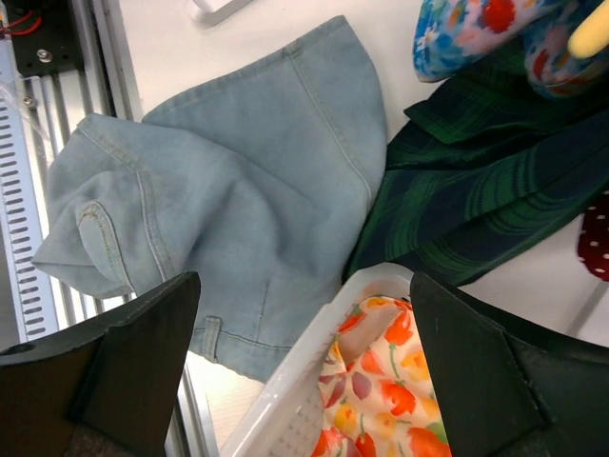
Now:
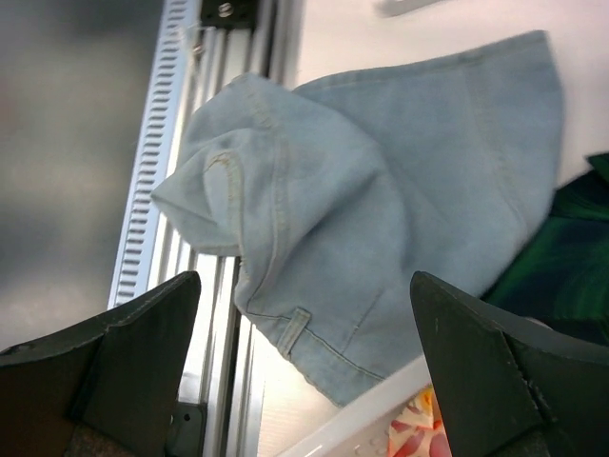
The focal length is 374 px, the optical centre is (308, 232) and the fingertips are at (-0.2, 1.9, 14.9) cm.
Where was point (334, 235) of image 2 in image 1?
[213, 247]
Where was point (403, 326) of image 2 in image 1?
[297, 301]
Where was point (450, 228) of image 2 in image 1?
[314, 206]
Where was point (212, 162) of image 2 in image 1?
[81, 217]
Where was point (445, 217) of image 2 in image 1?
[308, 197]
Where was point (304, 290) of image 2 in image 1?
[207, 301]
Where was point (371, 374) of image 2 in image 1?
[285, 348]
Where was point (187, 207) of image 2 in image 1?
[75, 262]
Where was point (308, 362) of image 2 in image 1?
[233, 358]
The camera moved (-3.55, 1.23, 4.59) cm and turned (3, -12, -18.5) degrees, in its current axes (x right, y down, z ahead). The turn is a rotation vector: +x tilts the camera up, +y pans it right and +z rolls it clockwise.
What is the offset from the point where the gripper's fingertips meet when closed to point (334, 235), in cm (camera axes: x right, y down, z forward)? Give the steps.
In image 1: (213, 247)
Lens distortion: small
Without the rotation = (213, 247) rotated by (-3, 12, 18.5) degrees = (289, 248)
Parallax in x = 289 − 334 = -45 px
Pixels from centre = 289 − 308 = -19 px
Depth = (focal length × move right − pixels from centre × move ahead) ÷ parallax = (374 × (-3.55) − (-19) × 4.59) ÷ (-45) = (-1327.7 − (-87.21)) ÷ (-45) = -1240.49 ÷ (-45) = 27.6 cm
Right of the camera = (x − centre x) × depth ÷ focal length = (334 − 308) × 27.6 ÷ 374 = 1.9 cm
Down from the camera = (y − centre y) × depth ÷ focal length = (235 − 232) × 27.6 ÷ 374 = 0.2 cm
From the fingertips = (right, down, depth) − fingertips = (1.9, 0.2, 27.6) − (-0.2, 1.9, 14.9) = (2.1, -1.7, 12.7) cm
Would the fingertips close on that exact spot? no
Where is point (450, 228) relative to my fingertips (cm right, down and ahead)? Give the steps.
In image 1: (314, 206)
Lens distortion: small
Without the rotation = (314, 206) rotated by (-3, 12, 18.5) degrees = (397, 241)
Parallax in x = 397 − 450 = -53 px
Pixels from centre = 397 − 308 = 89 px
Depth = (focal length × move right − pixels from centre × move ahead) ÷ parallax = (374 × (-3.55) − 89 × 4.59) ÷ (-53) = (-1327.7 − 408.51) ÷ (-53) = -1736.21 ÷ (-53) = 32.8 cm
Right of the camera = (x − centre x) × depth ÷ focal length = (450 − 308) × 32.8 ÷ 374 = 12.5 cm
Down from the camera = (y − centre y) × depth ÷ focal length = (228 − 232) × 32.8 ÷ 374 = -0.4 cm
From the fingertips = (right, down, depth) − fingertips = (12.5, -0.4, 32.8) − (-0.2, 1.9, 14.9) = (12.7, -2.3, 17.9) cm
Would the fingertips close on that exact spot? no
